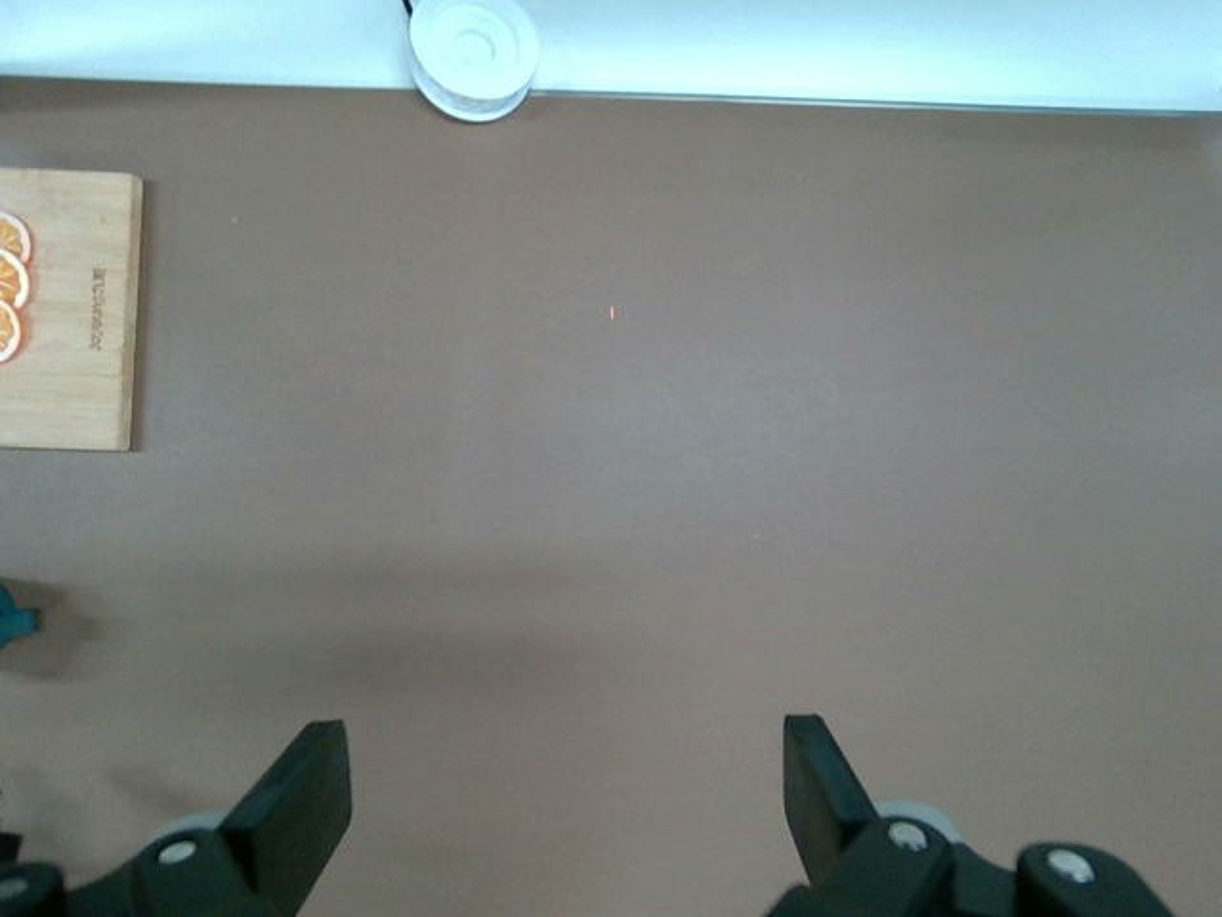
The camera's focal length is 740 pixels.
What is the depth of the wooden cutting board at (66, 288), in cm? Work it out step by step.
Actual size ≈ 23.0 cm
Endpoints: (61, 448), (71, 173)
Size in the image = √((71 - 61)² + (448 - 173)²) = 275 px
Depth = focal length × actual size / size in the image = 740 × 23.0 / 275 = 61.9 cm
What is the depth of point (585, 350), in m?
0.638
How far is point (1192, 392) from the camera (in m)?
0.645
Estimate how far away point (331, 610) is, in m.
0.635
